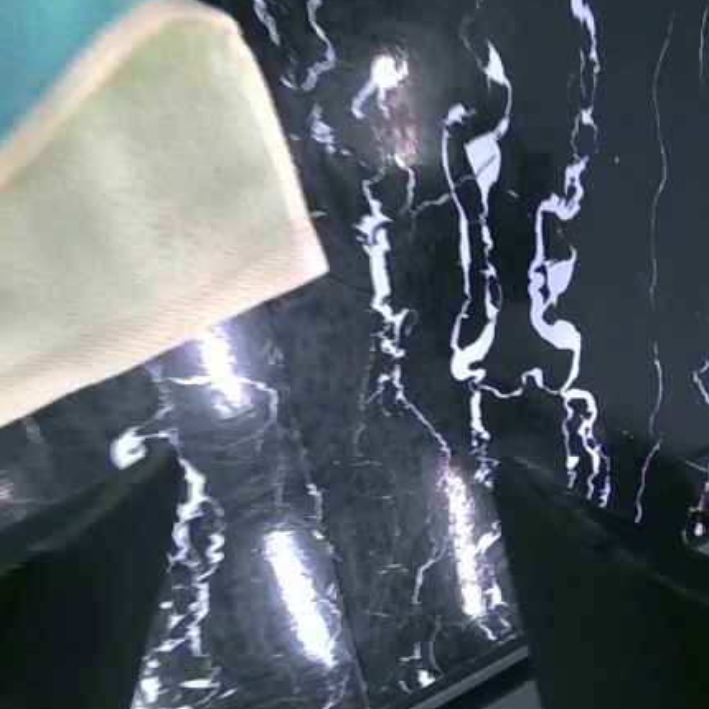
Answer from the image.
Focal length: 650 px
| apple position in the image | Not in frame. |
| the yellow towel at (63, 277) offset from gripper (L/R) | 80 mm left. |
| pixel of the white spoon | White spoon not visible. |
